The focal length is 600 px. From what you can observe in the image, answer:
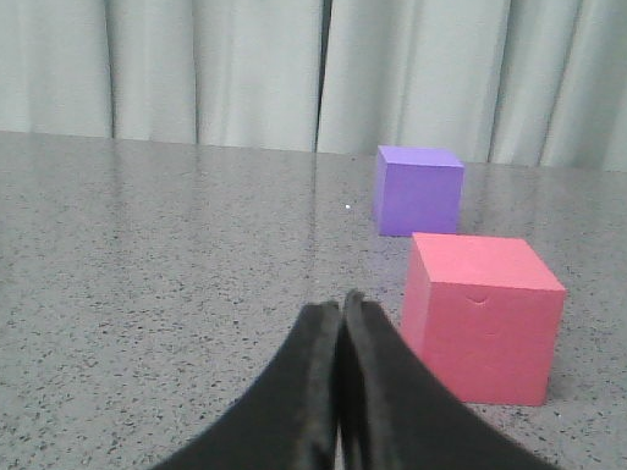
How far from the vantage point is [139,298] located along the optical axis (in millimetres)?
356

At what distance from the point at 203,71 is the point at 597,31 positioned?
1.496ft

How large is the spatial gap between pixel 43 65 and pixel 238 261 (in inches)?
16.80

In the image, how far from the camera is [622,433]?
26.4 cm

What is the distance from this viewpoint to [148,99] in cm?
70.2

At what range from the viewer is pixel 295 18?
66.6 centimetres

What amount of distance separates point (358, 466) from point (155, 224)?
0.406 meters

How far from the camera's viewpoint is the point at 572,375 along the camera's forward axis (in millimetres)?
304

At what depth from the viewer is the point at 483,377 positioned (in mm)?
273

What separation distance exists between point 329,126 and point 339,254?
1.021 ft

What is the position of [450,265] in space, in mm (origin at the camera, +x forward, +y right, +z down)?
(274, 63, 14)

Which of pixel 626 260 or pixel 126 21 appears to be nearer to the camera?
pixel 626 260

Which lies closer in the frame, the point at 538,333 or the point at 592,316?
the point at 538,333

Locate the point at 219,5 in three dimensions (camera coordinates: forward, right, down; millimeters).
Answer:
(667, -105, -258)

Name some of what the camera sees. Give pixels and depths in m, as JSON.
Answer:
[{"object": "grey speckled worktop", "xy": [131, 280], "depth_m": 0.379}]

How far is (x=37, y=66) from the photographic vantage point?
0.683 m

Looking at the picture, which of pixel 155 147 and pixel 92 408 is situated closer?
pixel 92 408

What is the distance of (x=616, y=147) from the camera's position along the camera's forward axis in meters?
0.731
